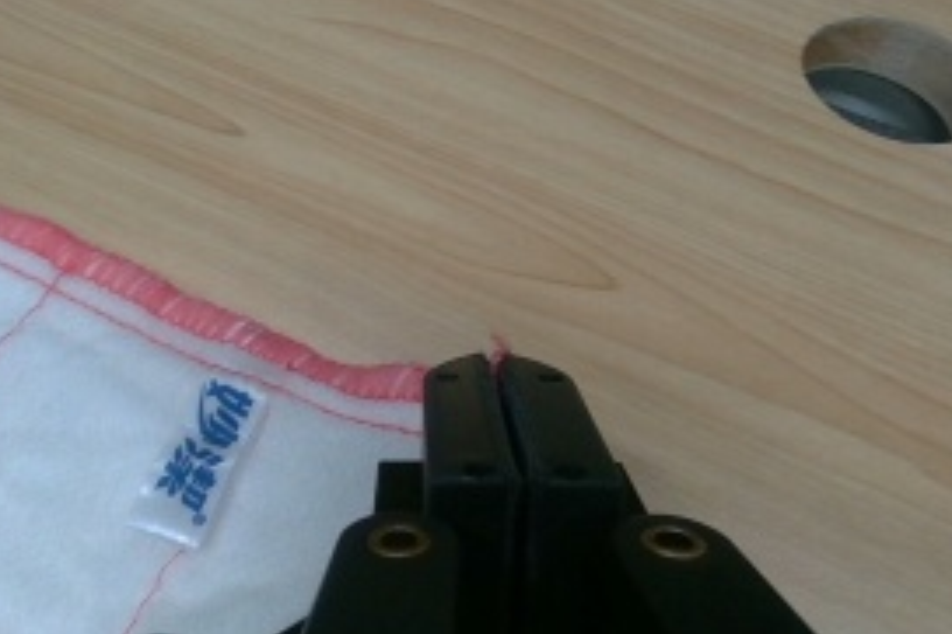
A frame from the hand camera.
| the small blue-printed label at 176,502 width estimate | 0.012 m |
